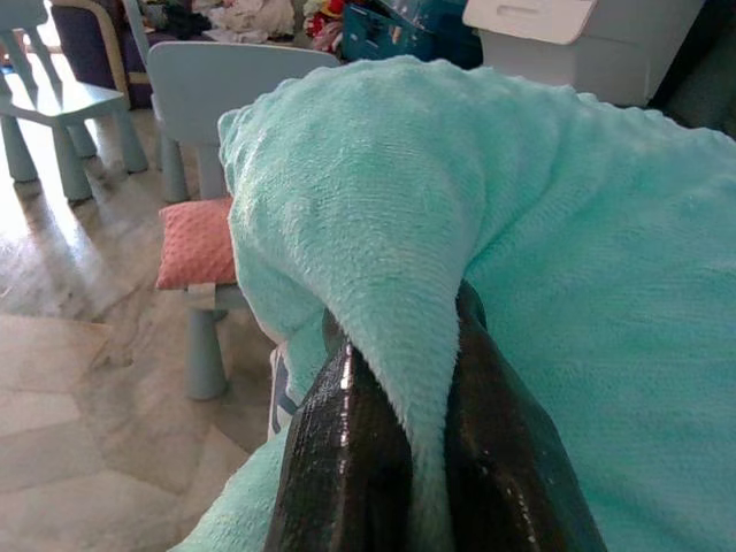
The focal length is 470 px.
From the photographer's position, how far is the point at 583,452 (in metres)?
0.092

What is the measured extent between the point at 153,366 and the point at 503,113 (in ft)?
3.275

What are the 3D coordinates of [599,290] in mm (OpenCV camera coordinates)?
(54, 3, 111)

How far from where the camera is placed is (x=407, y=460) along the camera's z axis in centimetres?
5.9

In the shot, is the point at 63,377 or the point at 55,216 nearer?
the point at 63,377

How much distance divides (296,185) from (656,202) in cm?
9.8

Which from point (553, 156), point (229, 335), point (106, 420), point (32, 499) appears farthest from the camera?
point (229, 335)

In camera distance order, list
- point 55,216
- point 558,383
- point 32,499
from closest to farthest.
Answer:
1. point 558,383
2. point 32,499
3. point 55,216

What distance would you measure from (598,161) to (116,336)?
3.568 ft

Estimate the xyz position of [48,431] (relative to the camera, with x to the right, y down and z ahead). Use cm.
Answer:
(-58.1, 27.8, 83.4)

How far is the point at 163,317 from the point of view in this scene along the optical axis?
1.067 m

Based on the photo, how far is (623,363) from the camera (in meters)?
0.101

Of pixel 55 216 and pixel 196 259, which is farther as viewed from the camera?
pixel 55 216

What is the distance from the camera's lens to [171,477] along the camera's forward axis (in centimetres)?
80.2

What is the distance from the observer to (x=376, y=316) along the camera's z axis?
2.53 inches

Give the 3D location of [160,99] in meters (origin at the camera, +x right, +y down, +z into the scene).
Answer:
(-0.384, -0.321, 0.841)

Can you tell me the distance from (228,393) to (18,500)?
358 mm

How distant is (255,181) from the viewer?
0.102 metres

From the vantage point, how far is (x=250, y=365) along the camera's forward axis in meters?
0.999

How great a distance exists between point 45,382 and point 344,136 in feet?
3.461

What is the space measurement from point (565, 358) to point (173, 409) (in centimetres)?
93.0

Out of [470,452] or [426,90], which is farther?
[426,90]

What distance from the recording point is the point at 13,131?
1333 millimetres
